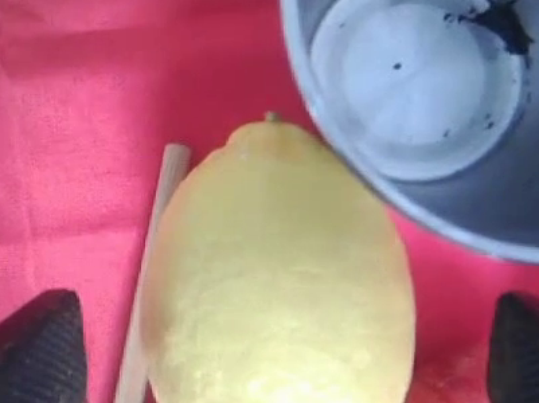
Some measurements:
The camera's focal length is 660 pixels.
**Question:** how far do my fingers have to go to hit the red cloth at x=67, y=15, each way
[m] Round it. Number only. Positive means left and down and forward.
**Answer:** [+0.05, -0.05, +0.07]

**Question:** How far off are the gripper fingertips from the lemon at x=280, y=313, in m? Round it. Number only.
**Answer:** 0.01

